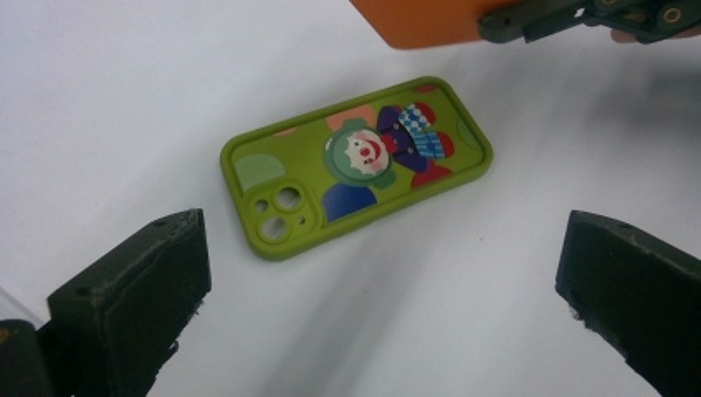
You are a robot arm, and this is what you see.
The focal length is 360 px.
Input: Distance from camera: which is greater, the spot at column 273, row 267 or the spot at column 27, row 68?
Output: The spot at column 27, row 68 is deeper.
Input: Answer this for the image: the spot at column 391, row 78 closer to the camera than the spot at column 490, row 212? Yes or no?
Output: no
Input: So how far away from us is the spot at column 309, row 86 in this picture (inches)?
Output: Depth: 9.4 inches.
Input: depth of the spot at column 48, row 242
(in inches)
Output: I'd say 7.3 inches.
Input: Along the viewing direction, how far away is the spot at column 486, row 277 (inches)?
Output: Around 7.8 inches.
